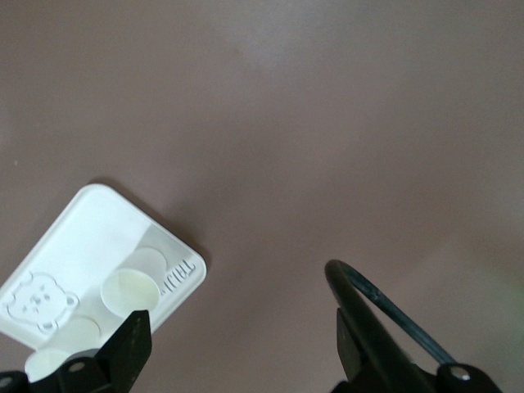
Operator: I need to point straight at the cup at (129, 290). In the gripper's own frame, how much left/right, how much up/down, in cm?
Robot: 16.2 centimetres left and 9.0 centimetres down.
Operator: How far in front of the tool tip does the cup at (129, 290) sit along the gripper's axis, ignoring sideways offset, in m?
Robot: 0.242 metres.
